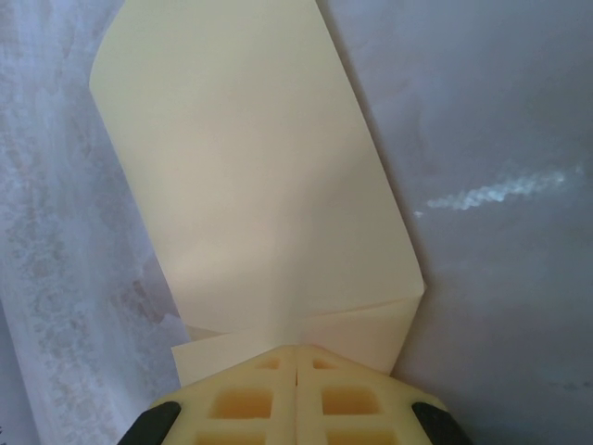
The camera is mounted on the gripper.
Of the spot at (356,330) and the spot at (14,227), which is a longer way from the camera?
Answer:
spot at (14,227)
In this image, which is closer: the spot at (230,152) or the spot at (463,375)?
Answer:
spot at (463,375)
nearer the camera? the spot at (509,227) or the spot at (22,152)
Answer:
spot at (509,227)
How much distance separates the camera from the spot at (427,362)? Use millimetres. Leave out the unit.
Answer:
71
